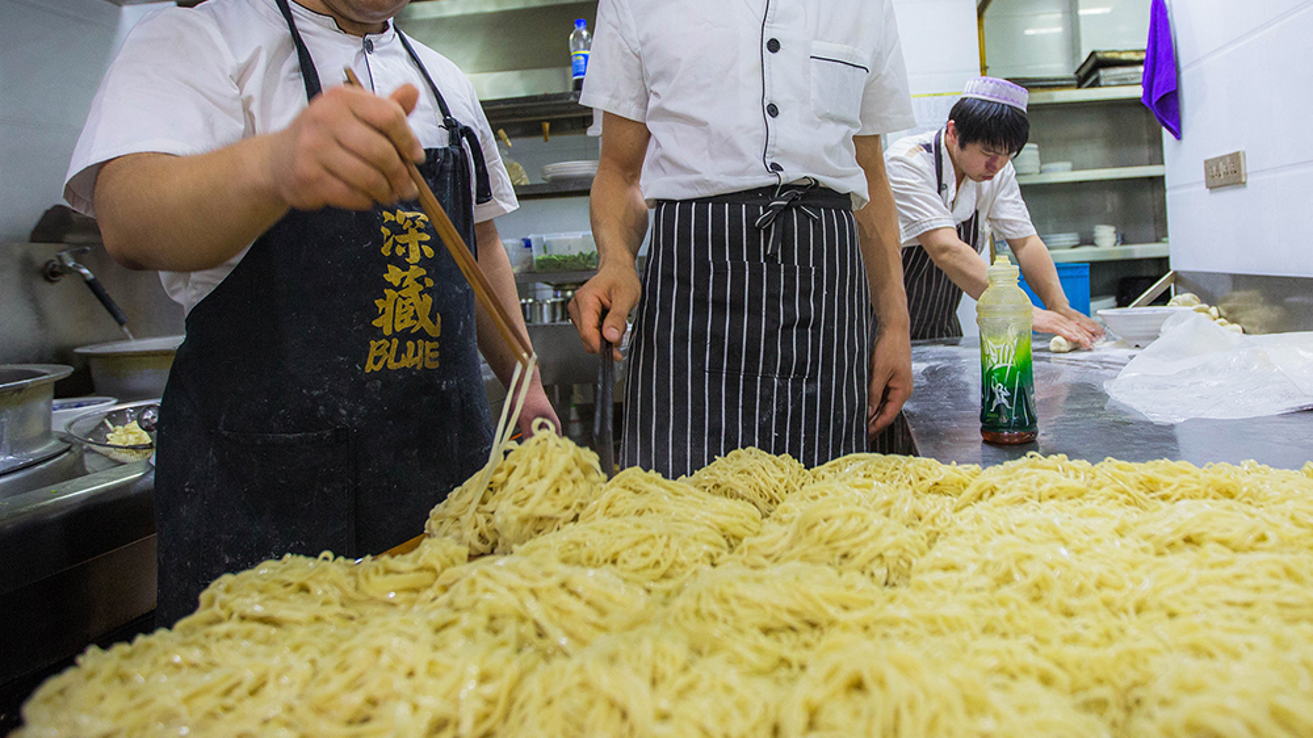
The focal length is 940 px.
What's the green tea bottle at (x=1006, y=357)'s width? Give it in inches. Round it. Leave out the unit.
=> 2
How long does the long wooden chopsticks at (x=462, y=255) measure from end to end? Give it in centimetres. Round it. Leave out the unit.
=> 33
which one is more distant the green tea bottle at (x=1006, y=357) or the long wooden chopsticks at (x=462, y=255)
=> green tea bottle
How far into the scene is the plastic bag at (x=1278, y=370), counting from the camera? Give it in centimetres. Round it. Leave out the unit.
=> 131
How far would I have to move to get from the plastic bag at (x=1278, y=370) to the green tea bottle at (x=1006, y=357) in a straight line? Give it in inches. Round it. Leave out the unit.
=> 17
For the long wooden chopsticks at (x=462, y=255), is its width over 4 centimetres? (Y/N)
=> N
